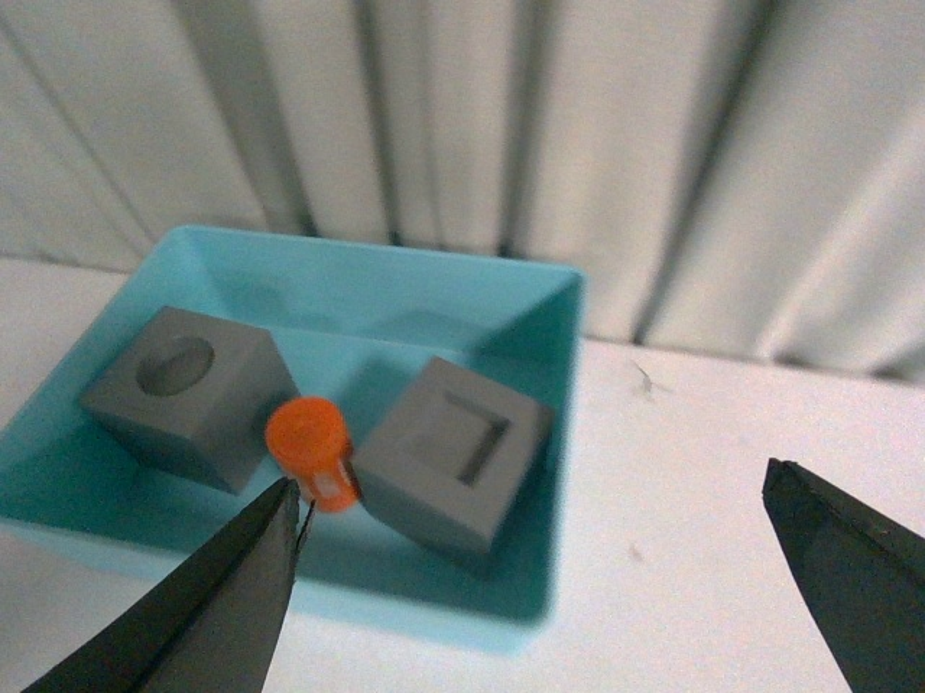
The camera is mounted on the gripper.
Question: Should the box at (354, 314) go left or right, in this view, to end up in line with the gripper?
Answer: Right

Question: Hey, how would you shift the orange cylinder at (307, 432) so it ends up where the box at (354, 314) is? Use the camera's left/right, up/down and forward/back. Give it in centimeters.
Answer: Right: 0.4 centimetres, up: 7.9 centimetres, forward: 12.9 centimetres

